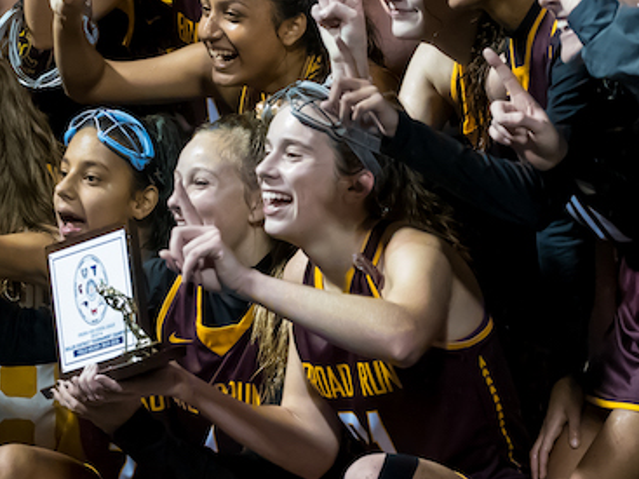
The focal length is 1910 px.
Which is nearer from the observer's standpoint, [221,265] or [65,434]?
[221,265]

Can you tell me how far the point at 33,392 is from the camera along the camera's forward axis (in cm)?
406

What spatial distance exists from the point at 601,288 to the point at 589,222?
0.20 metres

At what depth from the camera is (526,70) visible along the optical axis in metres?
3.44

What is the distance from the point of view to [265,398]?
12.1 feet

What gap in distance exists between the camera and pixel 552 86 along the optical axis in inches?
130

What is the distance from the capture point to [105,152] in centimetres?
405

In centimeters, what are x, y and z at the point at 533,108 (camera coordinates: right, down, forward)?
(35, -21, 309)

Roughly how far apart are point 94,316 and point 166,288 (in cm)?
66

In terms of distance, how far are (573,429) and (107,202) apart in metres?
1.12

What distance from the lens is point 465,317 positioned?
11.2 ft

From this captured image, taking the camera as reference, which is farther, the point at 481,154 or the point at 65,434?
the point at 65,434

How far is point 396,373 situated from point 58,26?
46.2 inches

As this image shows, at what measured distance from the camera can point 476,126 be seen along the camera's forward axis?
11.8 feet

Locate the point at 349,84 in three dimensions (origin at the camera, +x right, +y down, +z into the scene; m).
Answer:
(0.05, -0.25, 3.10)

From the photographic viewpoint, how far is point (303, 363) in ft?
11.5

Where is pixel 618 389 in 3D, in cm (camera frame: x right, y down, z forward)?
(55, 28, 354)

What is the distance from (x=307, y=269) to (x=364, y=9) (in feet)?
1.66

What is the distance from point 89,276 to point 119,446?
56 cm

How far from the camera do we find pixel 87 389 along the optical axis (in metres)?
3.21
